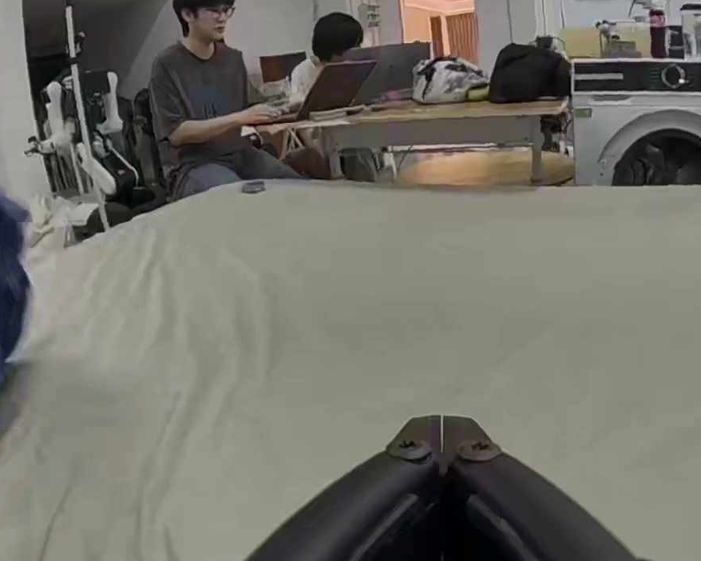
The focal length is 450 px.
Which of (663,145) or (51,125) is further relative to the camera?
(51,125)

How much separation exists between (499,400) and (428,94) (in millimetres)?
1154

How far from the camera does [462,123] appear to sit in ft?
3.728

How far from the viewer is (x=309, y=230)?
874 millimetres

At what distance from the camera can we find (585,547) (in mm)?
62

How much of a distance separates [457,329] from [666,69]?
40.68 inches

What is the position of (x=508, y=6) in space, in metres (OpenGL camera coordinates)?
(1.973, 3.576, -4.938)

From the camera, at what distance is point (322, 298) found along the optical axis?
0.602 m

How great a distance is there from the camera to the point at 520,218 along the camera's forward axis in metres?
0.778

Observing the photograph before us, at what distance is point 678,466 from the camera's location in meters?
0.248

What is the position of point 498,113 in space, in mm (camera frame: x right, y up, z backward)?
(366, 421, -1044)

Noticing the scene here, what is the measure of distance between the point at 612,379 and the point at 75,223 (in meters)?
3.269

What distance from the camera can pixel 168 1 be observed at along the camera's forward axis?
4372 mm

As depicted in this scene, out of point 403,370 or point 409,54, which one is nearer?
point 403,370

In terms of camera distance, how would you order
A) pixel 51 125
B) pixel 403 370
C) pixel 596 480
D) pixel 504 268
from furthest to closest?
1. pixel 51 125
2. pixel 504 268
3. pixel 403 370
4. pixel 596 480

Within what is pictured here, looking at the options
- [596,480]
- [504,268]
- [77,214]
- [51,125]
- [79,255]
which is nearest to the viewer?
[596,480]

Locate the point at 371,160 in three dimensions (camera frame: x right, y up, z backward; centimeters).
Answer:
(8.2, 50.2, -186.1)

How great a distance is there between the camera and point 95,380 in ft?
1.605

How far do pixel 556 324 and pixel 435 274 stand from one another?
205mm

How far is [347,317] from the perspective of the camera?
546mm

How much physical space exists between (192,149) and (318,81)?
659 millimetres

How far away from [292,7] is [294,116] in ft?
16.937
